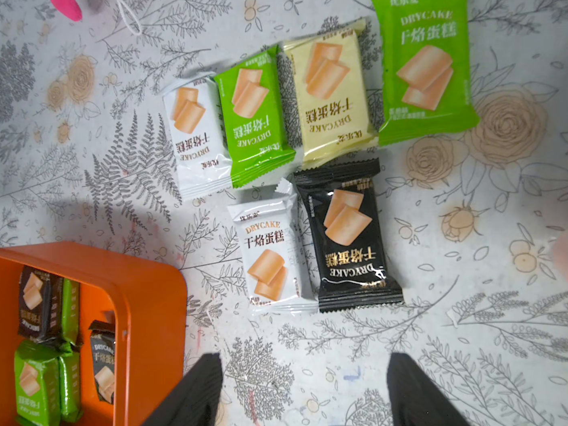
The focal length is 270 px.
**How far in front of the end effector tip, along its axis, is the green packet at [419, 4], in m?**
roughly 0.118 metres

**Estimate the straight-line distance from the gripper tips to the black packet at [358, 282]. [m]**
roughly 0.080 metres

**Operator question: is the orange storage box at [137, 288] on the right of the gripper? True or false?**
false

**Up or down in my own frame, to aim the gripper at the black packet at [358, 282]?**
down

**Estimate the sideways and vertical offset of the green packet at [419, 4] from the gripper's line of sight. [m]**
right: 0.061 metres; up: 0.117 metres

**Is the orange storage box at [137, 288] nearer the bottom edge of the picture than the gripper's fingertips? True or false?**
false

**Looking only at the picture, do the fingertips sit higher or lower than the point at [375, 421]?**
higher

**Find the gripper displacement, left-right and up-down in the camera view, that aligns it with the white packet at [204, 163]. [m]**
left: 0.078 metres; up: 0.027 metres

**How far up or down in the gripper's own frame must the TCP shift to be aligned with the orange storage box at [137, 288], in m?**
down: 0.044 metres

